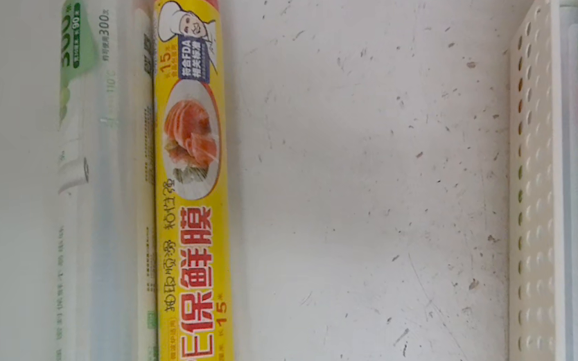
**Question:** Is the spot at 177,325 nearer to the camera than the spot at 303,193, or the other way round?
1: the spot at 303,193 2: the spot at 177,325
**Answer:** 2

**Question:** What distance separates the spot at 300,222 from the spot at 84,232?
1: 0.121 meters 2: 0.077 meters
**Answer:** 1

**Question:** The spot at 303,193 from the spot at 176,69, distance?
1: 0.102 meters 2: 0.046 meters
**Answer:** 1

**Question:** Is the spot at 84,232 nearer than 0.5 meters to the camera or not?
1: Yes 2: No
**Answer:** 1

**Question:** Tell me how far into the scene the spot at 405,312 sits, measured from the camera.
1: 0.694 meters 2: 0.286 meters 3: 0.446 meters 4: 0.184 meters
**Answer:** 2

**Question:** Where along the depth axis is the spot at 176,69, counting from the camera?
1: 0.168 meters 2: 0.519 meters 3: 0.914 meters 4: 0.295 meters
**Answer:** 4

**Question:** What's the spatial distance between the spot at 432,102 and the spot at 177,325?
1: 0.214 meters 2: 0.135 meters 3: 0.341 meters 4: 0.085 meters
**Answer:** 1

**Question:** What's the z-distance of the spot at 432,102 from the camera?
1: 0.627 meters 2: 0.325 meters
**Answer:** 2

